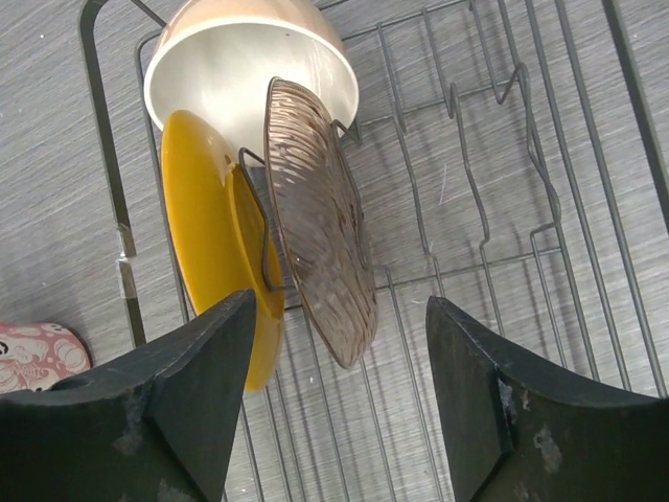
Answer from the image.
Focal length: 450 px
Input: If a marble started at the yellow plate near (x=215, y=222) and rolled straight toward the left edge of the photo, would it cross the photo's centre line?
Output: No.
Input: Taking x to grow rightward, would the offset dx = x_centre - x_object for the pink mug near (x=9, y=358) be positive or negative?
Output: Positive.
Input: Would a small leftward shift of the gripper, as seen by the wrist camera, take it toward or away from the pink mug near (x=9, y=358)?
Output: Toward.
